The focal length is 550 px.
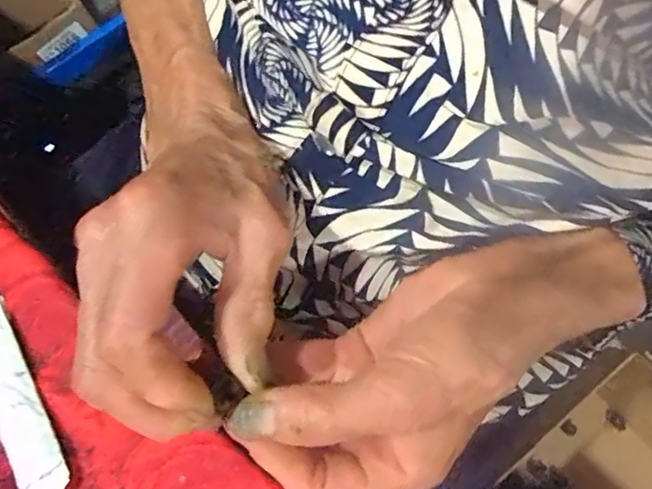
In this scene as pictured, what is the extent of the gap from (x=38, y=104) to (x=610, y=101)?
2.054ft

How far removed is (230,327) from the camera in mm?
204

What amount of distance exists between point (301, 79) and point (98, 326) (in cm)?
11.7

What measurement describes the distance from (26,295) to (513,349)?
225mm

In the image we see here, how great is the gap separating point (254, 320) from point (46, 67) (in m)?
0.559

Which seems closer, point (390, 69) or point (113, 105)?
point (390, 69)

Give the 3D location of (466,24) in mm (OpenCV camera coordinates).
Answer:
(49, -77, 190)

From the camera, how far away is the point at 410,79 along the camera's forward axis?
0.196 metres

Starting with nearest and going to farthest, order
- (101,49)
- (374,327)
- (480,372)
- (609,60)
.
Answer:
(609,60) < (480,372) < (374,327) < (101,49)

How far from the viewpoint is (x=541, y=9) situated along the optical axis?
169 millimetres

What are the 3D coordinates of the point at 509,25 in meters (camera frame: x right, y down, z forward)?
(0.061, -0.073, 0.180)

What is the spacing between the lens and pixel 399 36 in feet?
0.647

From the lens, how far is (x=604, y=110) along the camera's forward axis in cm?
17.6

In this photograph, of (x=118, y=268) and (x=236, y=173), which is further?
(x=236, y=173)

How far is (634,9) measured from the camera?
14.7cm

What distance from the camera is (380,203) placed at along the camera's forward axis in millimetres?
237

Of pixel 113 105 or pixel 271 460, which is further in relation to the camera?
pixel 113 105

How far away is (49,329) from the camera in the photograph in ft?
0.877

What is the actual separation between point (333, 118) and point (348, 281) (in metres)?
0.081

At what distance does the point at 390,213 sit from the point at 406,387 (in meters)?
0.080

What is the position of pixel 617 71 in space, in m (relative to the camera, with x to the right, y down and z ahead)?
(0.091, -0.054, 0.168)

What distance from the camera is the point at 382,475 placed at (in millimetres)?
212

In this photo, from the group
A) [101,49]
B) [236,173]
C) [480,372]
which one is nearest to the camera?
[480,372]
